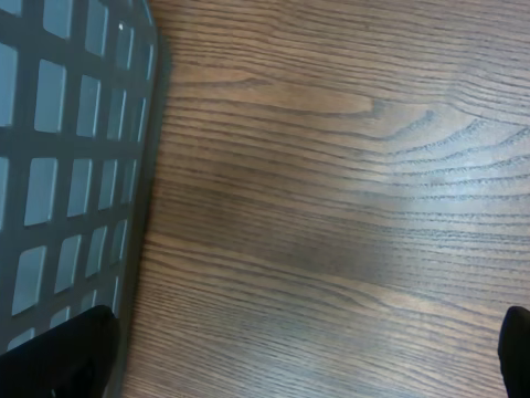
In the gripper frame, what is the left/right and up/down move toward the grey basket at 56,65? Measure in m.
0.096m left, 0.058m up
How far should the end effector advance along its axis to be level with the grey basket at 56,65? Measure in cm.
~7.6cm
